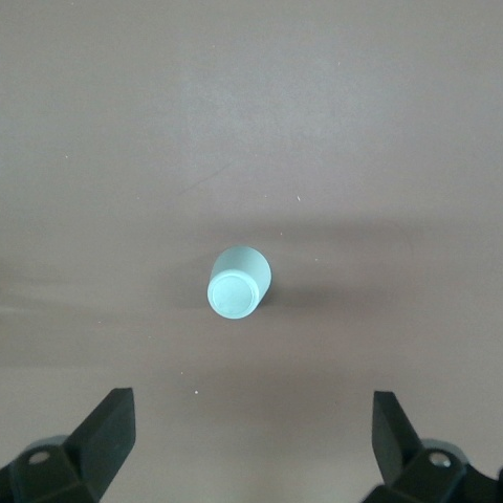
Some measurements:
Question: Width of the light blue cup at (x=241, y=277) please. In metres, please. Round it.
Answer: 0.06 metres

